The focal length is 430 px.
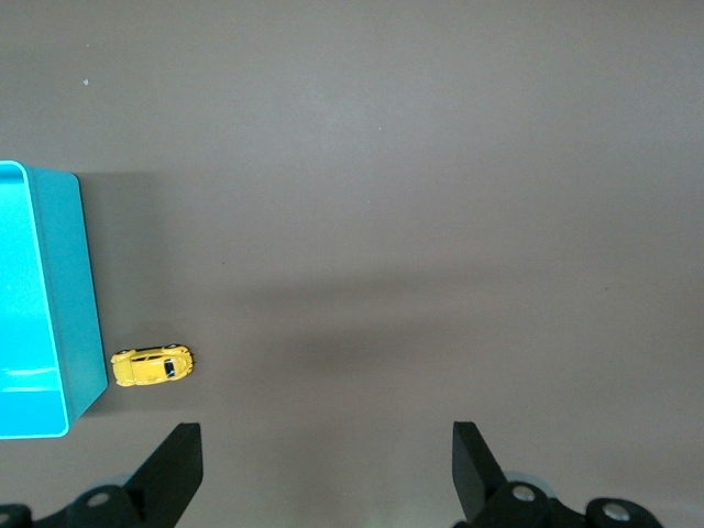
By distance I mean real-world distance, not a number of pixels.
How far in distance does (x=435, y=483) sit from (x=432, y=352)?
0.211 m

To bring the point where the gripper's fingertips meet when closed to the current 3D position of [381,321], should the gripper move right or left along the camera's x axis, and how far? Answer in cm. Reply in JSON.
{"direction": "right", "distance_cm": 4.5}

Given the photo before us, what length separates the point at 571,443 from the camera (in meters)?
0.622

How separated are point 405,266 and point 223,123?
0.954 feet

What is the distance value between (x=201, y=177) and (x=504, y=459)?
1.906 ft

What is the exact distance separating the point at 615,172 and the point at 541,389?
31.0 centimetres

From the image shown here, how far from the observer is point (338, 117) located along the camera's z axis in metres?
0.522

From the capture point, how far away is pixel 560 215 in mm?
550

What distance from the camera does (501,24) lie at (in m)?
0.501

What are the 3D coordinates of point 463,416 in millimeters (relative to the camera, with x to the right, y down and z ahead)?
(155, 212, 611)

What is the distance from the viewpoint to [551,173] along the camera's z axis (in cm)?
53.8

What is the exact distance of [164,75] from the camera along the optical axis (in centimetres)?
51.0

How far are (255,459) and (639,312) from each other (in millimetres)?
581

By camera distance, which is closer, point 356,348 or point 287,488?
point 356,348

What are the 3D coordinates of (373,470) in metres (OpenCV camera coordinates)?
(0.027, 0.299, 0.629)

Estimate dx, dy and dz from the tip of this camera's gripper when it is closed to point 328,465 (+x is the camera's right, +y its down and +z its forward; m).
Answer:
(-0.030, 0.229, 0.463)

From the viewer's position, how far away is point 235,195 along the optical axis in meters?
0.542

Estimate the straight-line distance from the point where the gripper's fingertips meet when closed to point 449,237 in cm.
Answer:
42.6

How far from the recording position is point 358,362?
0.592 m

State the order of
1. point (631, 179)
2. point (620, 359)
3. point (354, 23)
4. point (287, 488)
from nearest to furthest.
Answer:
point (354, 23) < point (631, 179) < point (620, 359) < point (287, 488)

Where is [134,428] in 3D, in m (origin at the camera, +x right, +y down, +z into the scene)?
(-0.320, 0.232, 0.614)

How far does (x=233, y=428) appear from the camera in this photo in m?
0.614

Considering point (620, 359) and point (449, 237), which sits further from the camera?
point (620, 359)

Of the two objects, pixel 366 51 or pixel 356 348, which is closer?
pixel 366 51

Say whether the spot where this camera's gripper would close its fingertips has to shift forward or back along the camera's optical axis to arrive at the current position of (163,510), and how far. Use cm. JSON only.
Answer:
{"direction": "back", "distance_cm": 4.3}

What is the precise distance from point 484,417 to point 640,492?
0.278m

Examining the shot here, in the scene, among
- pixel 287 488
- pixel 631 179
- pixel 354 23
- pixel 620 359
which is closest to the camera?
pixel 354 23
